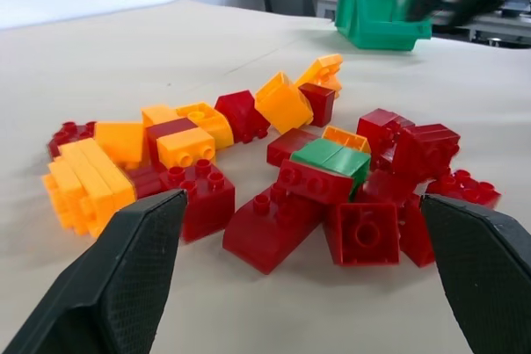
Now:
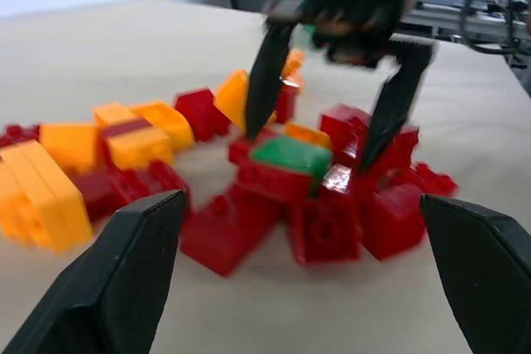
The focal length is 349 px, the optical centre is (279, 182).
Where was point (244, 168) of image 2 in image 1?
[287, 169]
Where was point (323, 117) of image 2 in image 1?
[362, 121]
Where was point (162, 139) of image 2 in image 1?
[206, 139]
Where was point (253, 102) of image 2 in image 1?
moved
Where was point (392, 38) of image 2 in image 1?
moved
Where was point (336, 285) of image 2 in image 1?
[376, 287]
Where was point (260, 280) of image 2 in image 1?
[301, 279]
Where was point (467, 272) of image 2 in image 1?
on the gripper
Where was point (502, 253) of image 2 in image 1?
on the gripper
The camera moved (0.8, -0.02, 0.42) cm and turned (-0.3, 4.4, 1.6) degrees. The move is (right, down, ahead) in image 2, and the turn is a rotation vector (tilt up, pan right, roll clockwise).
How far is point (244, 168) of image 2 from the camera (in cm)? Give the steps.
Same point in image 1: (287, 169)
Lens distortion: small
Without the rotation = (287, 169) rotated by (0.3, -4.4, -1.6) degrees = (260, 167)
Parallax in x = 260 - 244 = 16 px
Pixels from centre = 260 - 279 = -19 px
Depth = (focal length * move right - pixels from centre * move ahead) / parallax = (349 * 0.8 - (-19) * 0.42) / 16 = (279.2 - (-7.98)) / 16 = 287.18 / 16 = 17.9 cm
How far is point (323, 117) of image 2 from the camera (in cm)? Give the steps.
Same point in image 1: (362, 121)
Lens distortion: small
Without the rotation = (362, 121) rotated by (0.3, -4.4, -1.6) degrees = (332, 118)
Parallax in x = 332 - 323 = 9 px, too small to triangulate
Depth by eye ≈ 23.2 cm
